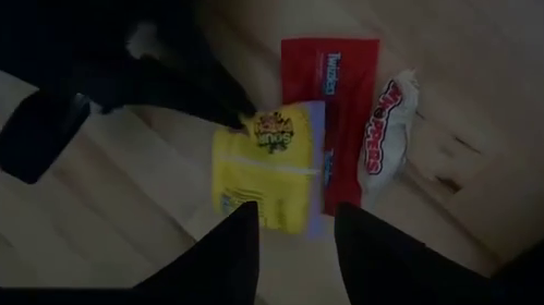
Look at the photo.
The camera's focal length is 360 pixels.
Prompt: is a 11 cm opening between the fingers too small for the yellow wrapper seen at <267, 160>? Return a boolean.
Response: false

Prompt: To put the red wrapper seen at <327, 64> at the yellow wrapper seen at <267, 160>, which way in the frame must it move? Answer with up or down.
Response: down

